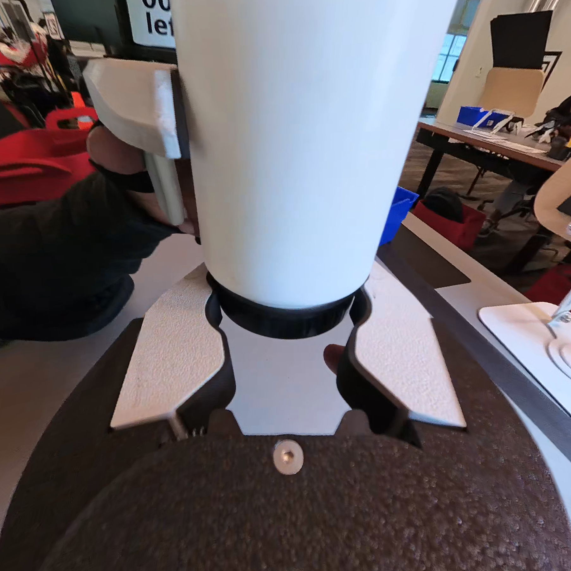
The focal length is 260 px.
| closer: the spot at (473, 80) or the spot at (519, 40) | The spot at (519, 40). |
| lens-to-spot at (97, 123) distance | 0.10 m. |
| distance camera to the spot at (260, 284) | 0.08 m. |
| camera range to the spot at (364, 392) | 0.07 m. |
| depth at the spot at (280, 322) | 0.09 m. |
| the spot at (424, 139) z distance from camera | 1.88 m. |
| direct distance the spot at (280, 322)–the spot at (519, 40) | 2.14 m. |
